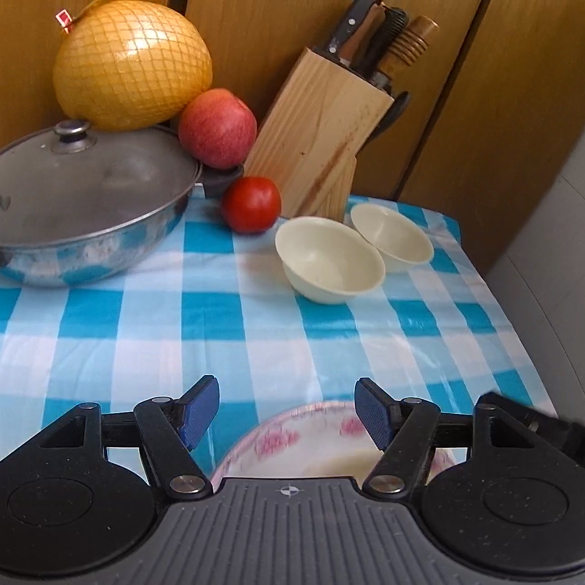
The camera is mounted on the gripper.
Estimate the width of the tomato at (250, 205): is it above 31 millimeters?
yep
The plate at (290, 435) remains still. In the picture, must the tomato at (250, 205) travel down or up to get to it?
down
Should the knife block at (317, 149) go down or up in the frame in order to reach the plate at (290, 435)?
down
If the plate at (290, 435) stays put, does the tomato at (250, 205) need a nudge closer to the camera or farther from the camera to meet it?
closer
